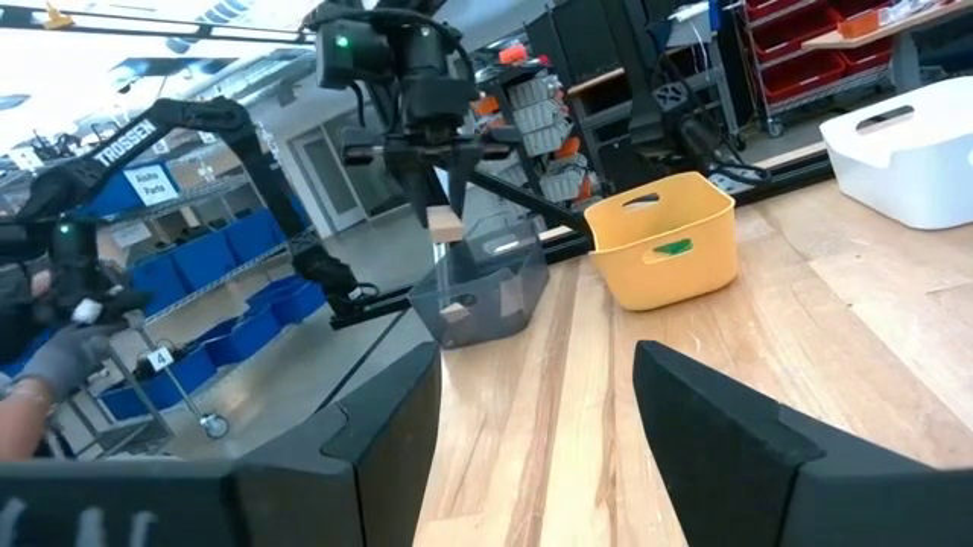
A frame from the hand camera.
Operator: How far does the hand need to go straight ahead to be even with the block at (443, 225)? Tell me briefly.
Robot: 37.5 centimeters from the fingertips.
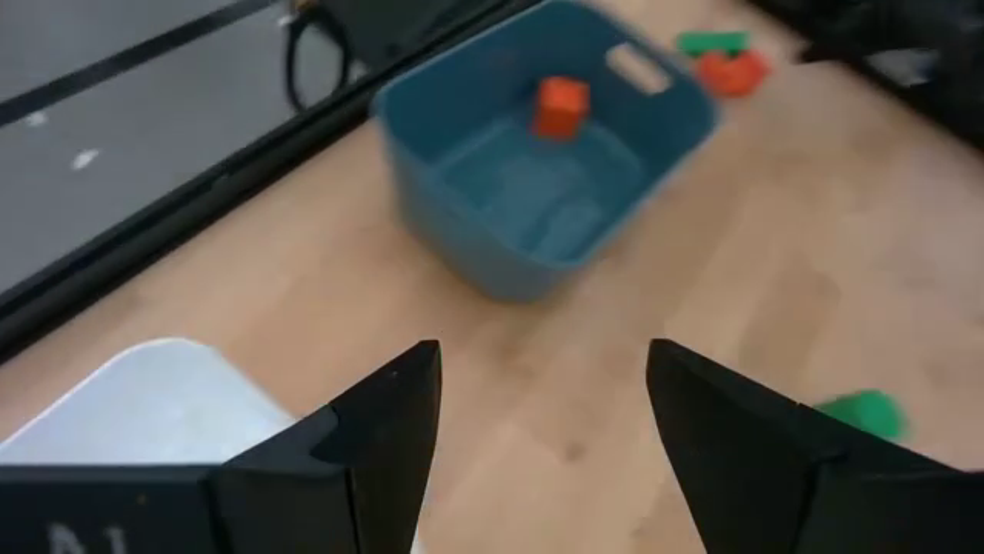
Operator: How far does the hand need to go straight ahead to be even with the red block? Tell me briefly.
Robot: 28.4 centimeters from the fingertips.
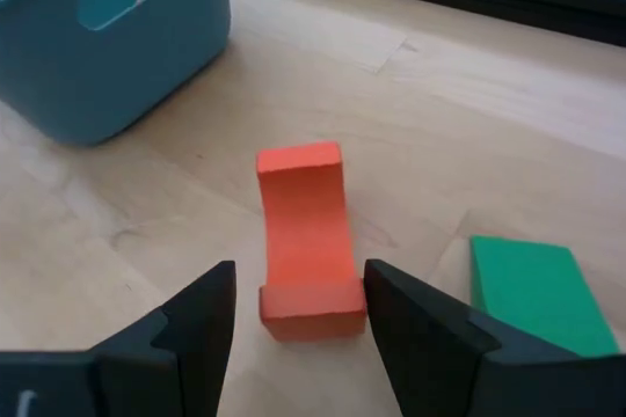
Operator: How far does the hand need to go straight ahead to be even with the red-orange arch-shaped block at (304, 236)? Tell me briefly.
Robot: 2.0 centimeters from the fingertips.
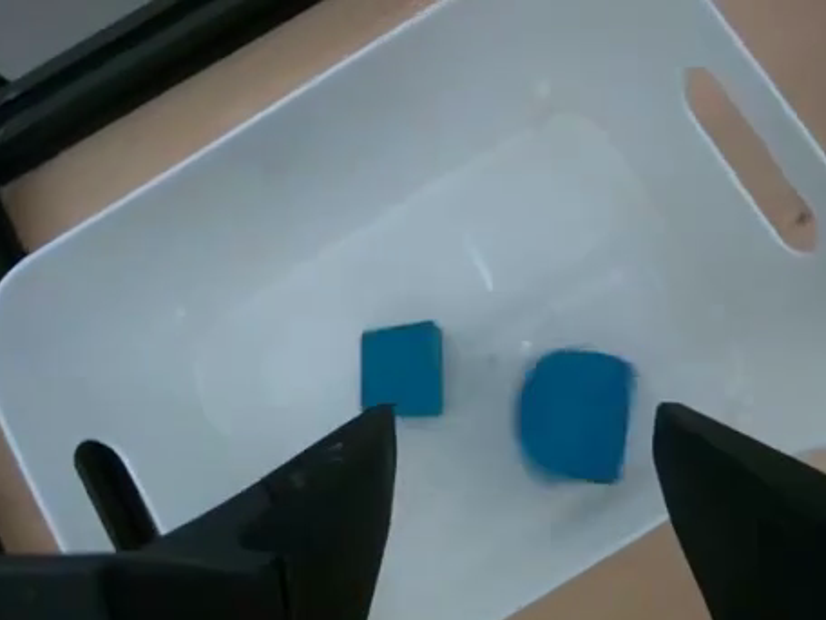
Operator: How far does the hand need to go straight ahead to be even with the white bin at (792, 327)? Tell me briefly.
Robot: 8.6 centimeters from the fingertips.
